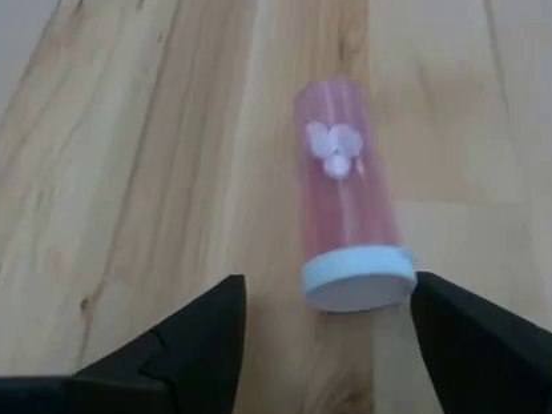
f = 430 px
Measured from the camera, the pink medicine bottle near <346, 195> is 12.2cm away.
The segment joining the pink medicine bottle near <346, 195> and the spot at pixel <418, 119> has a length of 4.0cm.
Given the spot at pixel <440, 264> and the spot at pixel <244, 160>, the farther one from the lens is the spot at pixel <244, 160>.
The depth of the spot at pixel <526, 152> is 13.0cm.
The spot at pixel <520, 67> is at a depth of 14.6cm.
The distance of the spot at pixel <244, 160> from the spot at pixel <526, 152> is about 8.7cm.
